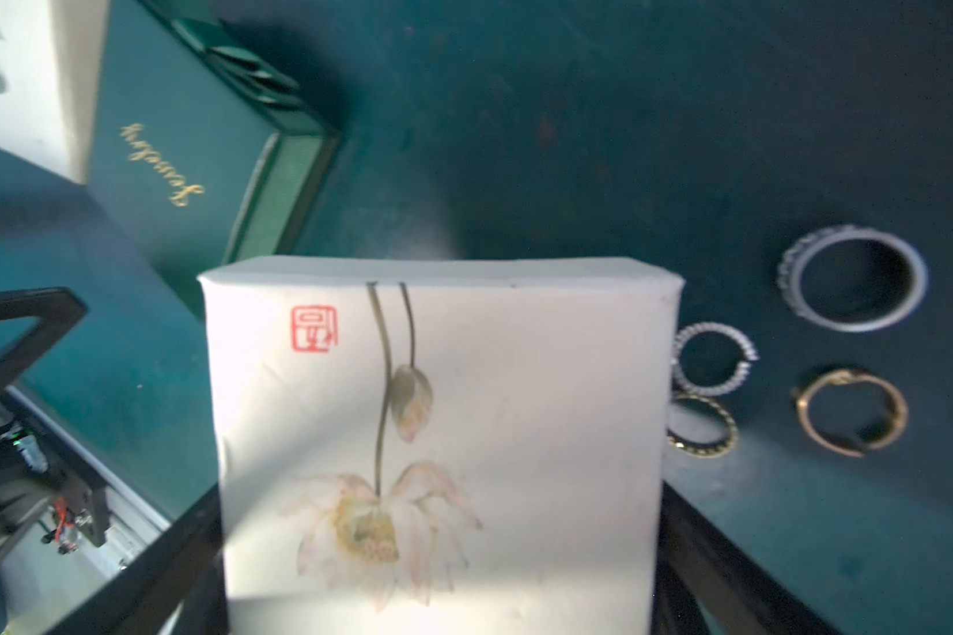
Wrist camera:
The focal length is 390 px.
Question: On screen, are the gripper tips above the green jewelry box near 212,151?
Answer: No.

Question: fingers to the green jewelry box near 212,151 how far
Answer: It's 0.121m.

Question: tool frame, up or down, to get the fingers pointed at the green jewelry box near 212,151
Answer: Shift up.

